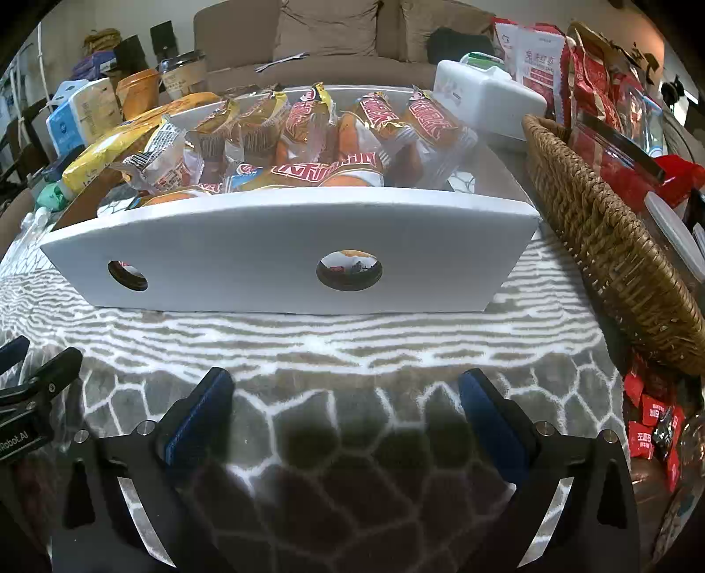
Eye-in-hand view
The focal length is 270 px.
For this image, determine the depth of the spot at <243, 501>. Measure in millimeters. 77 mm.
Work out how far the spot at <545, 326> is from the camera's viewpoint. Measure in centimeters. 12.2 cm.
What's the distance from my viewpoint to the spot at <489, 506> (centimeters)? 7.3 cm.
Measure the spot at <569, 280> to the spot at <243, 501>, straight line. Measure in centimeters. 22.6 cm.
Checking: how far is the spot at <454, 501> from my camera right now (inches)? 3.0 in.
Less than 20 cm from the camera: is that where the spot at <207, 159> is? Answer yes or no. Yes.
